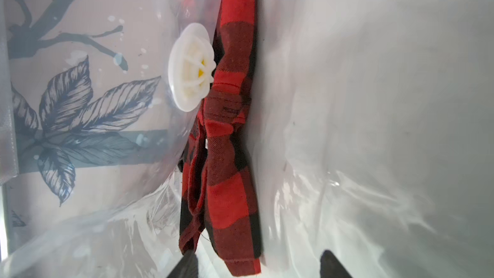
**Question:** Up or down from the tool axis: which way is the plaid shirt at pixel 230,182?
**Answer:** down

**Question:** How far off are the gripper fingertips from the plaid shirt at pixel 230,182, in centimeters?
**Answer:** 11.4 centimetres

